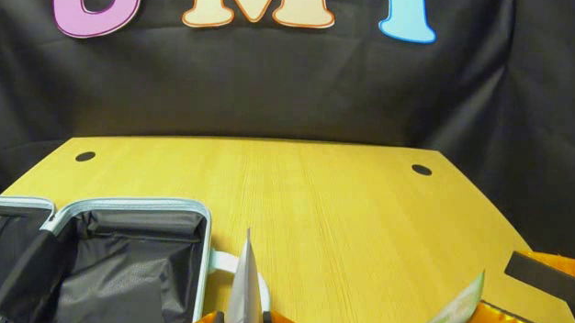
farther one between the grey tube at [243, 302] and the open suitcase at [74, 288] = the open suitcase
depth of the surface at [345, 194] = 563 millimetres
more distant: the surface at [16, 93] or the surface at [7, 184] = the surface at [7, 184]
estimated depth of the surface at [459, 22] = 605 millimetres
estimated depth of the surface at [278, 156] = 689 millimetres
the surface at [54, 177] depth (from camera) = 519 millimetres
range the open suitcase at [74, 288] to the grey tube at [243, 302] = 310 millimetres
